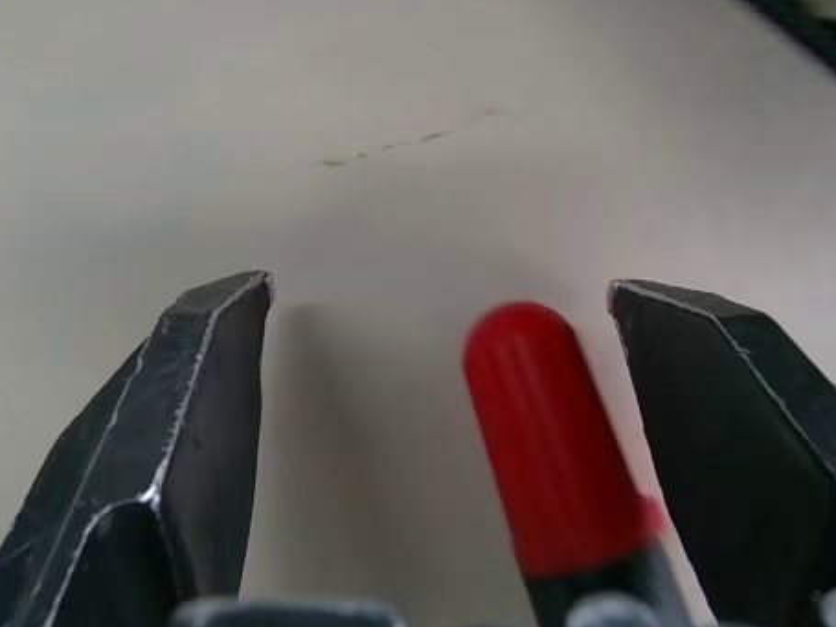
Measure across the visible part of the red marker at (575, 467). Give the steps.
Actual size: about 1.7 cm
Endpoints: (499, 494), (621, 452)
Size in pixels = sqrt((621 - 499)^2 + (494 - 452)^2) = 129 px
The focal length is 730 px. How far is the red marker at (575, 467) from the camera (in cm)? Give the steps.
Distance = focal length * actual size / size in pixels = 730 * 1.7 / 129 = 9.6 cm
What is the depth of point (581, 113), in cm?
12.8
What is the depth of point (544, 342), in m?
0.10
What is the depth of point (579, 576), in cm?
8.7
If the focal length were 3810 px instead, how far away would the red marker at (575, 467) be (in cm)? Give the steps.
Distance = focal length * actual size / size in pixels = 3810 * 1.7 / 129 = 50.2 cm
